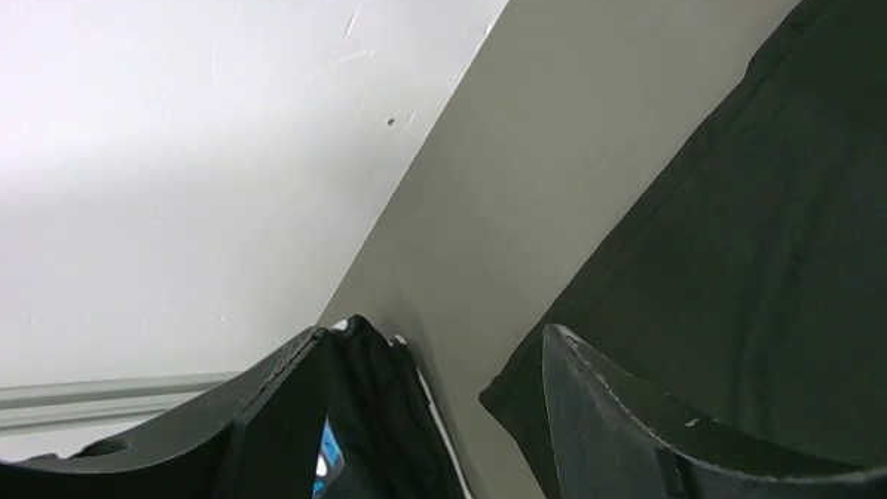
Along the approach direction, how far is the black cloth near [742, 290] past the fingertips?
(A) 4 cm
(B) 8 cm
B
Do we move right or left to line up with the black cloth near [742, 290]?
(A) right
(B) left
A
